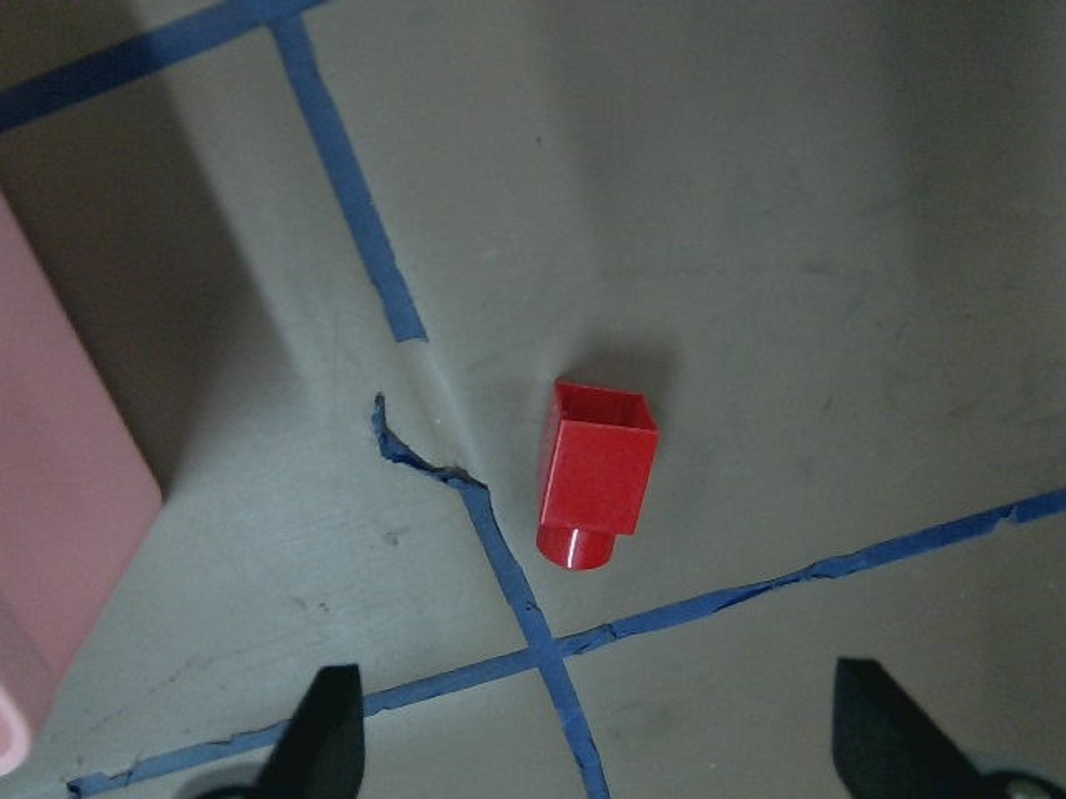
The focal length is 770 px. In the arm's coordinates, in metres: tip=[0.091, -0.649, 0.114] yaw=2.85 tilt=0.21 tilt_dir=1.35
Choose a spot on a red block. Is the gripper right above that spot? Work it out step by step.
Red block: pixel (602, 428)
Where the gripper would land: (570, 503)
Error right in the image ≈ 0.009 m
Error up in the image ≈ 0.025 m
Image right, in the arm's axes = (cos(yaw), sin(yaw)) = (cos(2.85), sin(2.85)) = (-0.958, 0.287)
Image up, in the arm's axes = (-sin(yaw), cos(yaw)) = (-0.287, -0.958)
Move = error right * image right + error up * image up = 0.009 * (-0.958, 0.287) + 0.025 * (-0.287, -0.958) = (-0.016, -0.021) m
Target = tip + move = (0.091, -0.649) + (-0.016, -0.021) = (0.075, -0.670) m
Length of the move = sqrt((-0.016)^2 + (-0.021)^2) = 0.026 m
Lined up (within 0.02 m)? 0.026 >= 0.02, so no
